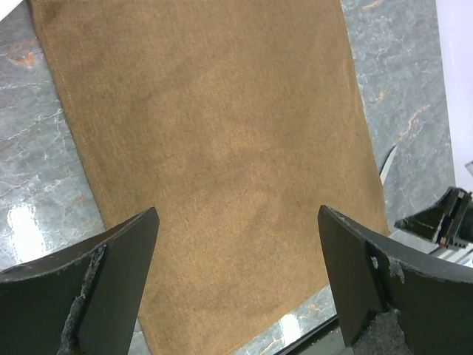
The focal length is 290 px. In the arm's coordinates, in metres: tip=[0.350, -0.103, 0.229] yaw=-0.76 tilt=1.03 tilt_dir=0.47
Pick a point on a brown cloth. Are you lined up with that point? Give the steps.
Brown cloth: pixel (214, 112)
Spot straight below the gripper: (147, 204)
Offset right in the picture ≈ 0.084 m
Offset up in the picture ≈ 0.121 m
Picture right, in the arm's axes = (cos(yaw), sin(yaw)) = (cos(-0.76), sin(-0.76)) = (0.725, -0.689)
Picture up, in the arm's axes = (-sin(yaw), cos(yaw)) = (0.689, 0.725)
Move = offset right * picture right + offset up * picture up = 0.084 * (0.725, -0.689) + 0.121 * (0.689, 0.725) = (0.144, 0.030) m
Target = tip + move = (0.350, -0.103) + (0.144, 0.030) = (0.494, -0.073) m
Length of the move = sqrt(0.144^2 + 0.030^2) = 0.147 m
Lined up (within 0.02 m)? 0.147 >= 0.02, so no
